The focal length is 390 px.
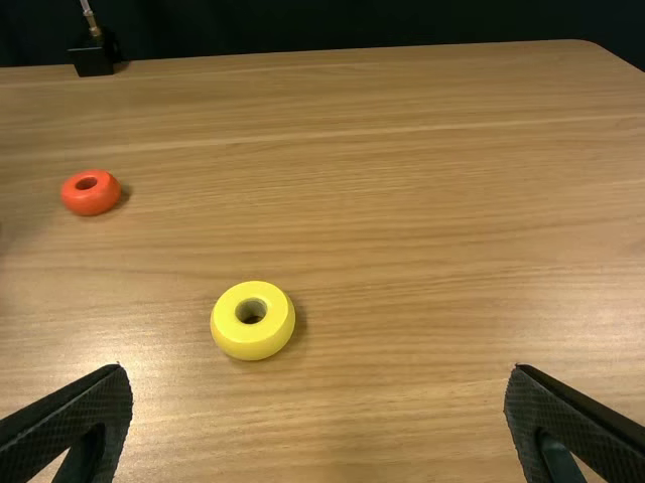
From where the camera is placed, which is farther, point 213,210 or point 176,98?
point 176,98

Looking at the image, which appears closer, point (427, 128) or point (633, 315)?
point (633, 315)

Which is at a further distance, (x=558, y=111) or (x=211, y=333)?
(x=558, y=111)

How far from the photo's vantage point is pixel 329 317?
0.245 meters

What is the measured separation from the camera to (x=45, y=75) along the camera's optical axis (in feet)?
1.702

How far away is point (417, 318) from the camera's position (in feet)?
0.799

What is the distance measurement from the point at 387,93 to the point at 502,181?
0.630ft

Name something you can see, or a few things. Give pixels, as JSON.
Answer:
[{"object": "yellow ring", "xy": [252, 319]}]

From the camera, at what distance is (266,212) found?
31.5cm

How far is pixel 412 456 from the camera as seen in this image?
188mm

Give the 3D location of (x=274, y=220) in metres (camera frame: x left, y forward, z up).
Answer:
(0.033, 0.308, 0.018)

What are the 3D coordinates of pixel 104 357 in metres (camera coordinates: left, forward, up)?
(0.124, 0.228, -0.067)

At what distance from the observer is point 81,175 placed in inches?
12.71

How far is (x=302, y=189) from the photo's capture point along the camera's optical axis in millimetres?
336

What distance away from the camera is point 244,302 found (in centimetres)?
22.9

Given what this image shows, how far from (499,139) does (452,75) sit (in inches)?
6.04

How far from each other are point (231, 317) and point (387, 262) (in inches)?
4.60

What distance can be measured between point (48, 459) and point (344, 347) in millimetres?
175
